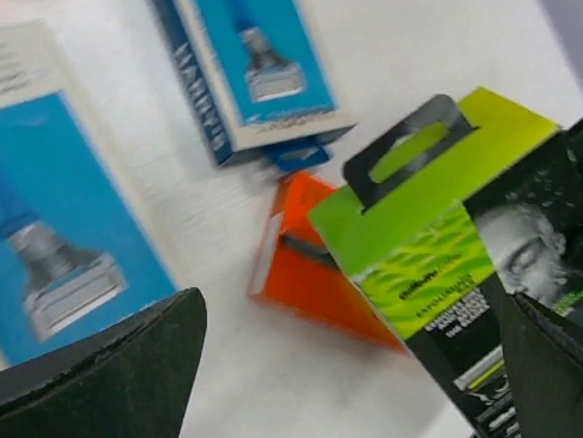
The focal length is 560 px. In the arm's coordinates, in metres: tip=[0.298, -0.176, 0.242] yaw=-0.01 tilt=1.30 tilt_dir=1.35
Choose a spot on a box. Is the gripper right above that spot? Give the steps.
Box: at (249, 62)
Spot straight below the gripper: (130, 368)
Error right in the image ≈ 0.039 m
Error up in the image ≈ 0.209 m
Image right, in the arm's axes = (cos(yaw), sin(yaw)) = (cos(-0.01), sin(-0.01)) = (1.000, -0.010)
Image up, in the arm's axes = (-sin(yaw), cos(yaw)) = (0.010, 1.000)
Move = error right * image right + error up * image up = 0.039 * (1.000, -0.010) + 0.209 * (0.010, 1.000) = (0.041, 0.209) m
Target = tip + move = (0.298, -0.176) + (0.041, 0.209) = (0.339, 0.033) m
Length of the move = sqrt(0.041^2 + 0.209^2) = 0.213 m
Lined up (within 0.02 m)? 0.213 >= 0.02, so no
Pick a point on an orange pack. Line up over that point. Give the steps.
Orange pack: at (296, 276)
Spot straight below the gripper: (130, 368)
Error right in the image ≈ 0.093 m
Error up in the image ≈ 0.067 m
Image right, in the arm's axes = (cos(yaw), sin(yaw)) = (cos(-0.01), sin(-0.01)) = (1.000, -0.010)
Image up, in the arm's axes = (-sin(yaw), cos(yaw)) = (0.010, 1.000)
Move = error right * image right + error up * image up = 0.093 * (1.000, -0.010) + 0.067 * (0.010, 1.000) = (0.094, 0.066) m
Target = tip + move = (0.298, -0.176) + (0.094, 0.066) = (0.392, -0.110) m
Length of the move = sqrt(0.094^2 + 0.066^2) = 0.115 m
Lined up to begin with (within 0.02 m)? 0.115 >= 0.02, so no
